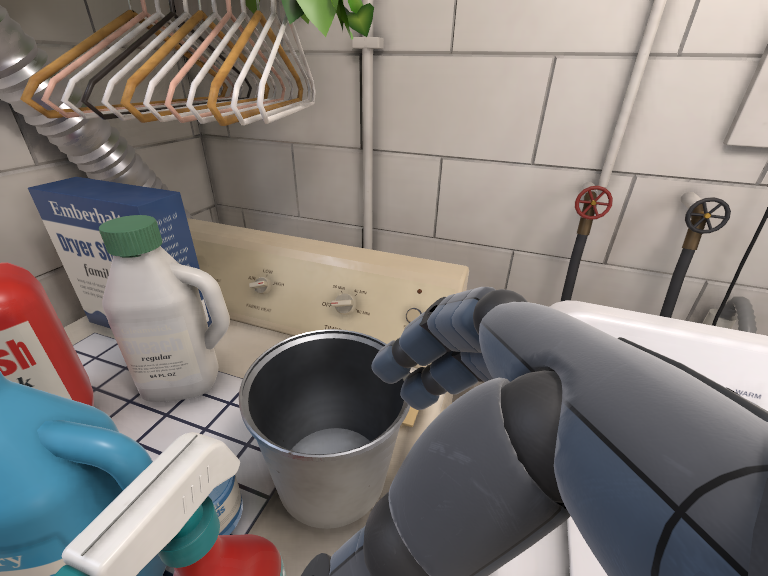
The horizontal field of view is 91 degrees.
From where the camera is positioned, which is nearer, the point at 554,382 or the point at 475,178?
the point at 554,382

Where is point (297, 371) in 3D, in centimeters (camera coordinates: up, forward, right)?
(-10.5, 47.4, -10.9)

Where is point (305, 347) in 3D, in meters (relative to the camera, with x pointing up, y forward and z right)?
(-0.074, 0.467, -0.098)

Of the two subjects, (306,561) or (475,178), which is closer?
(306,561)

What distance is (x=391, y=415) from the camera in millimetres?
456

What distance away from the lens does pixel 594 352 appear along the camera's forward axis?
6.7cm

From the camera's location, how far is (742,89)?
65.7cm

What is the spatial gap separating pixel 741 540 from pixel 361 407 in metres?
0.49

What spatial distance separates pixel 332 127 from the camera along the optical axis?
0.94 m

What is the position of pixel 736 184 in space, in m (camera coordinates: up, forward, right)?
(0.200, 0.724, 0.680)

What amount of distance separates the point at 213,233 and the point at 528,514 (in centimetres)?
85.6

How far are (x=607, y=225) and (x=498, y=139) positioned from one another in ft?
1.01

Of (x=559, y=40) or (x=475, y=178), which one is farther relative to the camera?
(x=475, y=178)

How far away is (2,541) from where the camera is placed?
0.815 ft

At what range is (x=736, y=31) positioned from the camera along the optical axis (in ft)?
2.06

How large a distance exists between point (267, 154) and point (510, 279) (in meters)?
0.74

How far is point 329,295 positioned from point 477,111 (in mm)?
512

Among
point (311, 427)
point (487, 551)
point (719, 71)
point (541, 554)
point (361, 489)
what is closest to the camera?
point (487, 551)

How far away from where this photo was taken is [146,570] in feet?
1.14

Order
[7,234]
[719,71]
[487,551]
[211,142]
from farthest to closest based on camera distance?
[211,142], [7,234], [719,71], [487,551]

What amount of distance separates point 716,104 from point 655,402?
2.986ft

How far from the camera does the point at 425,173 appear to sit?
3.012 ft

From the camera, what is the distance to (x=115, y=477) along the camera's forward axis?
0.28m
